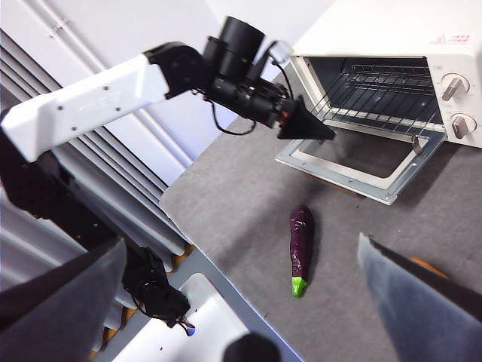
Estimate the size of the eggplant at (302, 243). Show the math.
Real span ≈ 15.8 cm
Endpoints: (302, 205), (302, 292)
Span in the image = 292 - 205 = 87 px
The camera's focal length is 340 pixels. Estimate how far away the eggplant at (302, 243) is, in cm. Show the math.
Depth = focal length · real span / span in the image = 340 · 15.8 / 87 = 61.7 cm
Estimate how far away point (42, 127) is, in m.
0.412
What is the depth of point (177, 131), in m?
1.622
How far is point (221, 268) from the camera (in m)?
0.688
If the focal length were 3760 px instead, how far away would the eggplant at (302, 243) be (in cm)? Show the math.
Depth = focal length · real span / span in the image = 3760 · 15.8 / 87 = 682.9 cm
